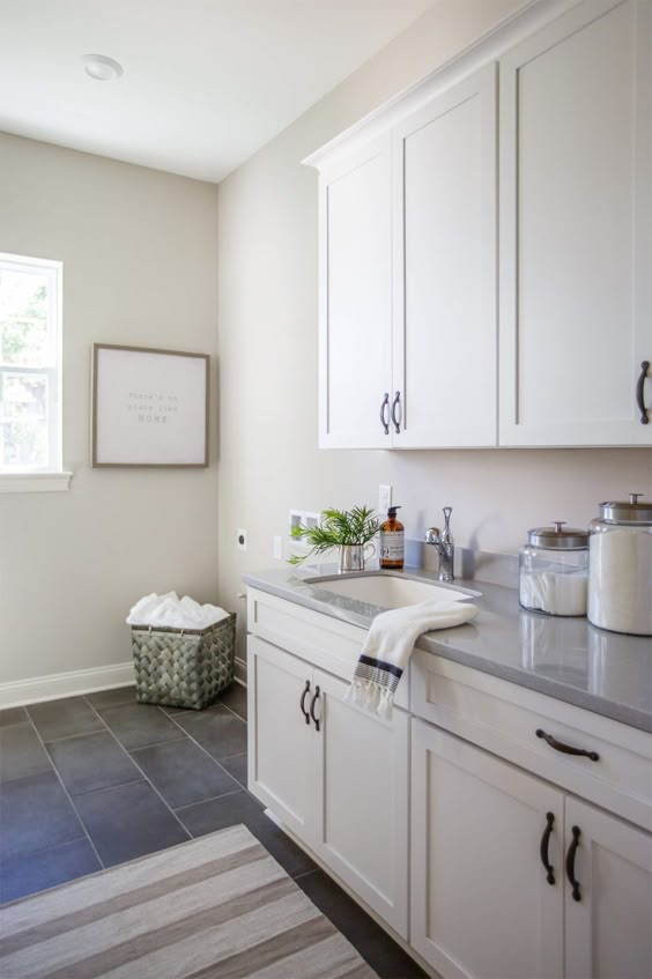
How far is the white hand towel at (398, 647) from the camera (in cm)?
147.9
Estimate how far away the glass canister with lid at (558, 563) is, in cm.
159.7
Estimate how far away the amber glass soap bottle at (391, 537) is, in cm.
223.6
